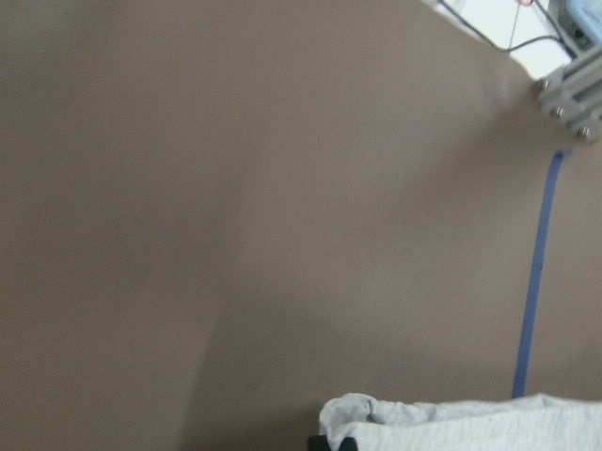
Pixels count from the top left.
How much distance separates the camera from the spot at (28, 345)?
20.2 cm
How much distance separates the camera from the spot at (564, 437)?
24.6 cm
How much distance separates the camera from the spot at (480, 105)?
35.8 cm
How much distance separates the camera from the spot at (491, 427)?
23.5 cm
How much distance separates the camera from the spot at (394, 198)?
30.2 cm
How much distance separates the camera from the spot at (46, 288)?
21.1 cm
